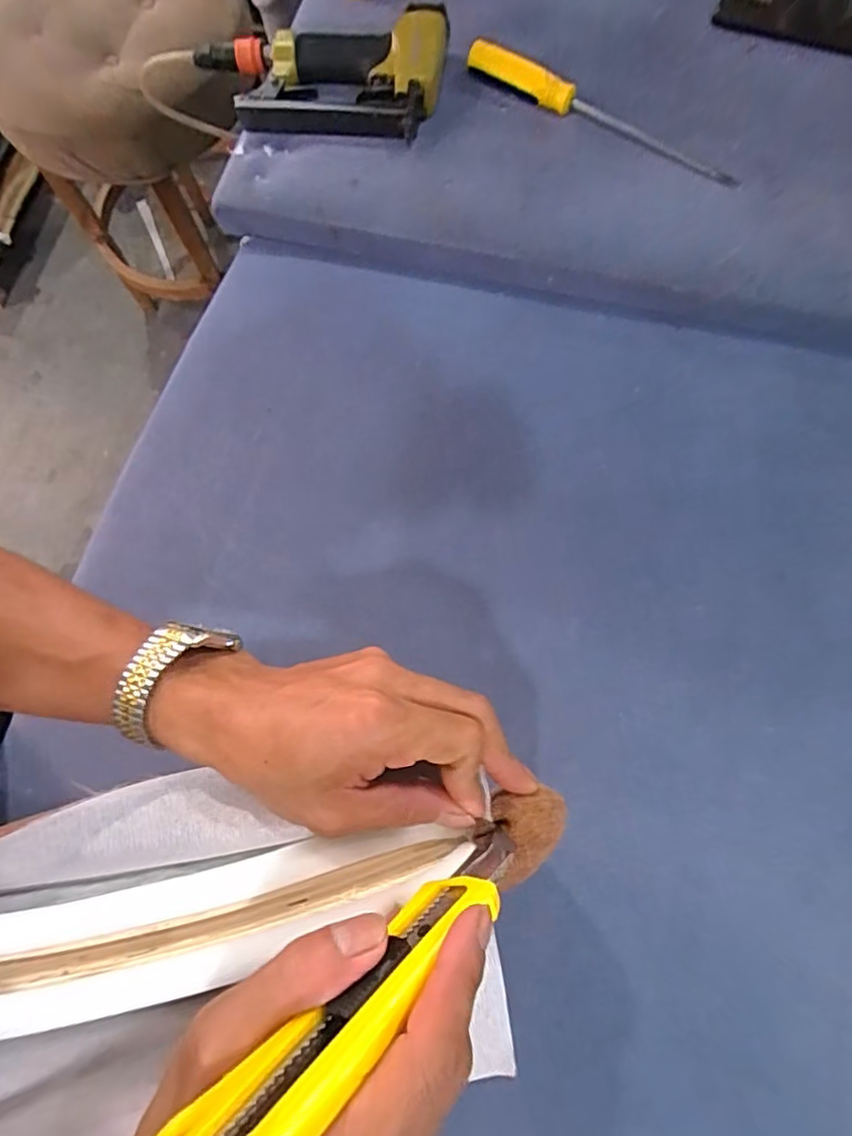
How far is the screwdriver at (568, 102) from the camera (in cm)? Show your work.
Opposite edges: (468, 48), (734, 188)
Real size across the line of sight ~ 27.3 cm
Size in pixels = sqrt((734 - 468)**2 + (188 - 48)**2) = 301 px
Focal length ~ 570 px
Depth = focal length * real size / size in pixels = 570 * 27.3 / 301 = 51.7 cm
